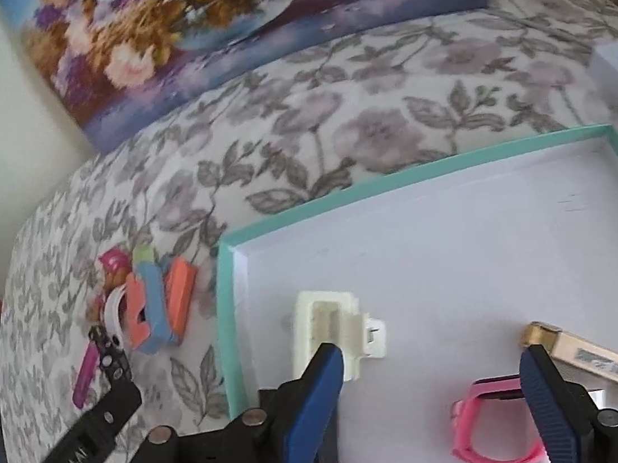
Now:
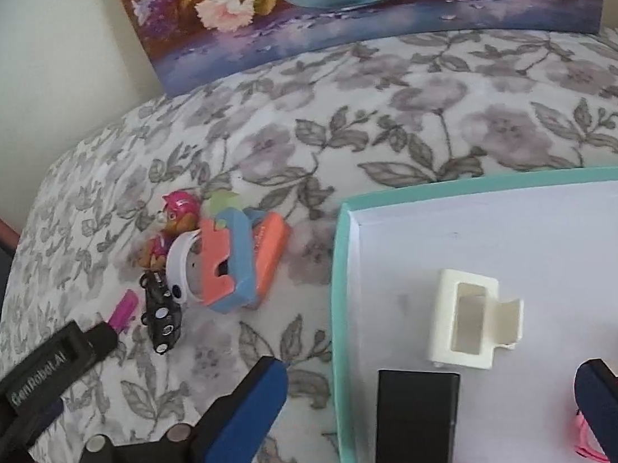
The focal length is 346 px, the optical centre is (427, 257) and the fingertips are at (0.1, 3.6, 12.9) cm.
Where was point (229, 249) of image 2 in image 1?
[145, 298]
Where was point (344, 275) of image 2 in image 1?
[230, 306]
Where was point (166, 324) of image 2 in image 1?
[116, 369]
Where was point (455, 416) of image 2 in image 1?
[339, 424]
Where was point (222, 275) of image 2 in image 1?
[141, 322]
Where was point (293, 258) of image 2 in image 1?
[201, 295]
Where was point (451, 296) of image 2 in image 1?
[306, 316]
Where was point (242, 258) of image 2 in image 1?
[154, 305]
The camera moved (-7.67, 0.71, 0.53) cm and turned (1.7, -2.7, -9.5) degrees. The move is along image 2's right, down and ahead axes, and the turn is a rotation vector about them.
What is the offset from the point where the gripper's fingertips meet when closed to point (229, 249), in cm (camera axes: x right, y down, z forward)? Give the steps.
Same point in image 1: (145, 298)
Lens distortion: too large to triangulate
Estimated depth ≈ 19.7 cm
Right of the camera ≈ -12.8 cm
Down from the camera ≈ -0.5 cm
Offset = (right, down, depth) − fingertips = (-12.8, -0.5, 19.7) − (0.1, 3.6, 12.9) = (-12.9, -4.1, 6.8) cm
Is that point where the fingertips would close? no
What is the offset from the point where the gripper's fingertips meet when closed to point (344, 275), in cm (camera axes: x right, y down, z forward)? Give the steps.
Same point in image 1: (230, 306)
Lens distortion: too large to triangulate
Estimated depth ≈ 20.2 cm
Right of the camera ≈ -5.0 cm
Down from the camera ≈ 1.0 cm
Offset = (right, down, depth) − fingertips = (-5.0, 1.0, 20.2) − (0.1, 3.6, 12.9) = (-5.1, -2.6, 7.3) cm
Is that point where the fingertips would close? no
